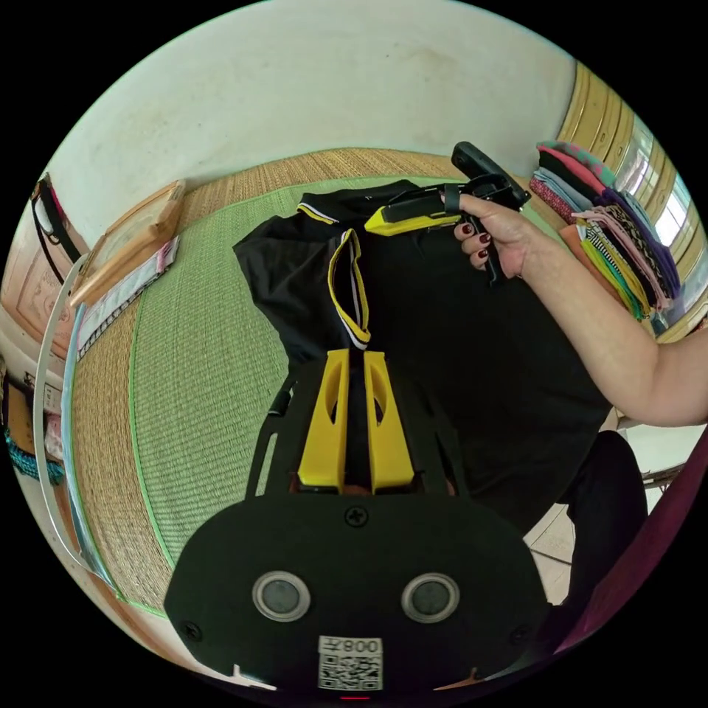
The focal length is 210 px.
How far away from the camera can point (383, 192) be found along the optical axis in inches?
19.90

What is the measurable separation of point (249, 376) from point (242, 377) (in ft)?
0.045

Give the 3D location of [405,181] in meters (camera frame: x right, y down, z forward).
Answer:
(0.167, -0.588, 0.523)

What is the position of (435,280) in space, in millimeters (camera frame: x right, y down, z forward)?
(163, -162, 388)

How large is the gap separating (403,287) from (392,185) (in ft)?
1.477

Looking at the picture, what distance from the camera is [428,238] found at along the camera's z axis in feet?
1.435

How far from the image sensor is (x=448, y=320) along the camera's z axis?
0.352 meters

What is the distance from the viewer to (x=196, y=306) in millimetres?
362

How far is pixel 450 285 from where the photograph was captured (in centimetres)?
38.5

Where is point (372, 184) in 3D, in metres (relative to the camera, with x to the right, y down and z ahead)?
(0.061, -0.622, 0.576)

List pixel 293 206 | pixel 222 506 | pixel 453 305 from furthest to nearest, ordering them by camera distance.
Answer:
1. pixel 293 206
2. pixel 453 305
3. pixel 222 506

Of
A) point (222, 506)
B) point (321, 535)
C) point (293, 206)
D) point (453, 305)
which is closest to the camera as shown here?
point (321, 535)

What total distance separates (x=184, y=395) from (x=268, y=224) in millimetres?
415

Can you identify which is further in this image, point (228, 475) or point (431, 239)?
point (431, 239)

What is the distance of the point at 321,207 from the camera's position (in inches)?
16.32

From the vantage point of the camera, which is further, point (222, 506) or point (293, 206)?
point (293, 206)

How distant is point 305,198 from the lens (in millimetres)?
426

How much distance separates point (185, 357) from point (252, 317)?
0.518 feet

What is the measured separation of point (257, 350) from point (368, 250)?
0.989ft

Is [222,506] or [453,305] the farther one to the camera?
[453,305]

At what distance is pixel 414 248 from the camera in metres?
0.420

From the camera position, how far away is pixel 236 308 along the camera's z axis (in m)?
0.364

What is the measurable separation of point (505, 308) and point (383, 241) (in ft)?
0.998
